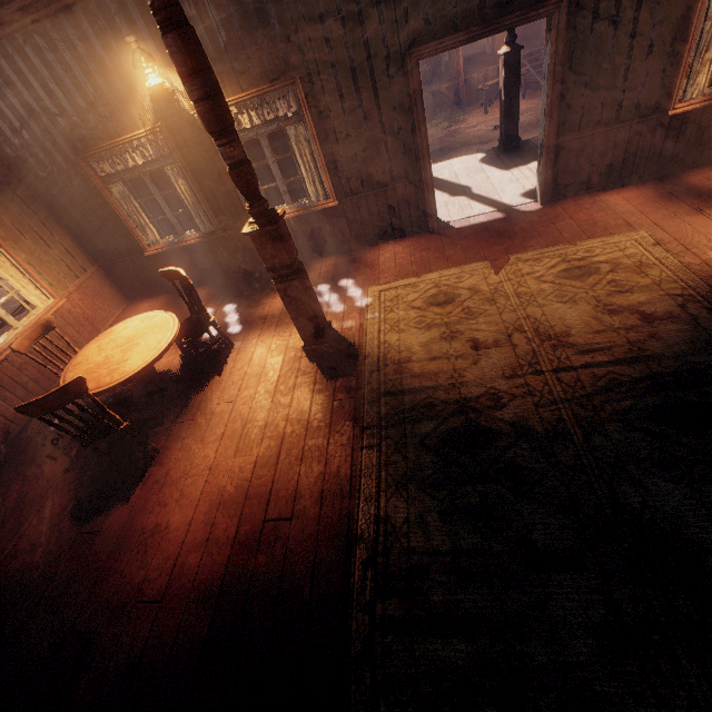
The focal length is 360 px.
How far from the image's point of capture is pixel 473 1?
13.1 feet

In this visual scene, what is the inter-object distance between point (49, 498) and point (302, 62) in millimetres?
5878

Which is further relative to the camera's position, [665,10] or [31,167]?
[31,167]

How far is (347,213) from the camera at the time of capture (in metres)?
5.69

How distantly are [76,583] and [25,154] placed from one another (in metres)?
6.05

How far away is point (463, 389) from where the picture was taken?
3348 mm

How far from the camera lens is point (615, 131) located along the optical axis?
4758mm

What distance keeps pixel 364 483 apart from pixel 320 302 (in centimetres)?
295

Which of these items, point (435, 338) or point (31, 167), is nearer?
point (435, 338)

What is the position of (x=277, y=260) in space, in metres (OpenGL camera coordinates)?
(-0.78, 0.94, -3.52)

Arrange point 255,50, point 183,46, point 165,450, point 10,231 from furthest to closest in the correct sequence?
point 10,231
point 255,50
point 165,450
point 183,46

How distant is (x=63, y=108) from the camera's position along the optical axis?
4906 mm

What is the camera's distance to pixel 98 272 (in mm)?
6562

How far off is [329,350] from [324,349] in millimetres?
69

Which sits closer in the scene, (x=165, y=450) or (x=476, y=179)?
(x=165, y=450)

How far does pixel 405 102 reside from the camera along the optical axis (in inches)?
184

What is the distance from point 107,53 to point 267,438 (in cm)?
521

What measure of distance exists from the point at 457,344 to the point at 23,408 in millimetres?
4050

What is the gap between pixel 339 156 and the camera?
5.16 metres

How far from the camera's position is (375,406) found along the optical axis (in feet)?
11.5

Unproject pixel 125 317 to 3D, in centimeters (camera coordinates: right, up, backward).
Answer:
(-432, 72, -666)

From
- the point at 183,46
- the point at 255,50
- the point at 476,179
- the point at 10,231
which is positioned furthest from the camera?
the point at 476,179

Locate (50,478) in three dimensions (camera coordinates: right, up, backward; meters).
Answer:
(-3.49, -1.41, -4.07)
